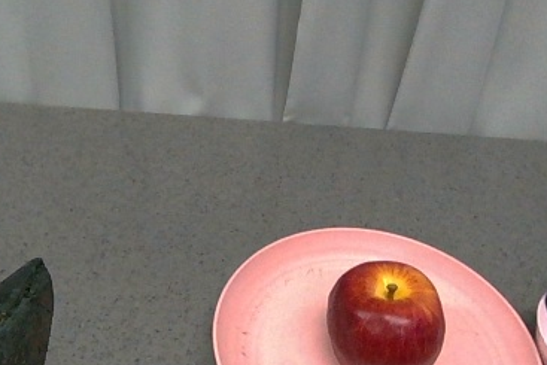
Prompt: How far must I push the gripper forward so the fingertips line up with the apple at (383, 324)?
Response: The forward offset of the apple at (383, 324) from the gripper's fingertips along the approach axis is 0.19 m.

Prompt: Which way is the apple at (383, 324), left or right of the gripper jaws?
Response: From the hand's current position, the apple at (383, 324) is to the right.

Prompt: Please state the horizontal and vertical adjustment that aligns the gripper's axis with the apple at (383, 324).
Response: The alignment correction needed for the apple at (383, 324) in gripper coordinates is 0.08 m right and 0.20 m down.

